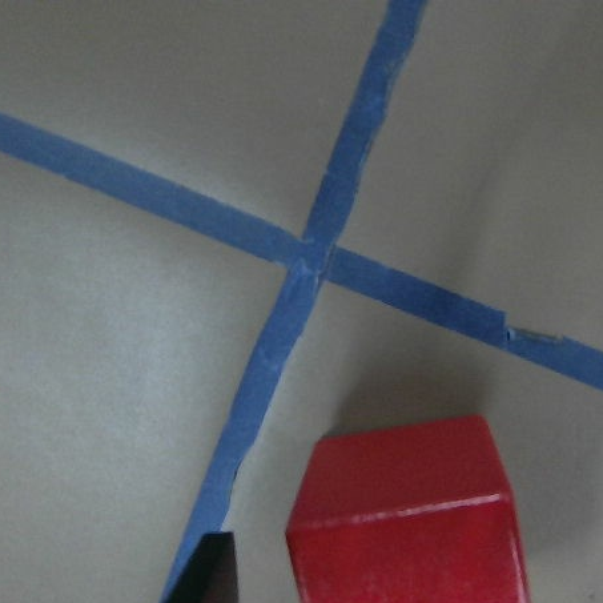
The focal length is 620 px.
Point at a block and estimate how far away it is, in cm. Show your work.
Pixel: (405, 549)
Endpoints: (291, 559), (516, 525)
Apparent size = √((516 - 291)² + (559 - 525)²) = 228 px
Real size ≈ 4.8 cm
Depth = focal length × real size / apparent size = 620 × 4.8 / 228 = 13.1 cm
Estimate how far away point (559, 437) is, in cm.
17.3
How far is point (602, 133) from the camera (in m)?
0.156
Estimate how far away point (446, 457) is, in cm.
15.0
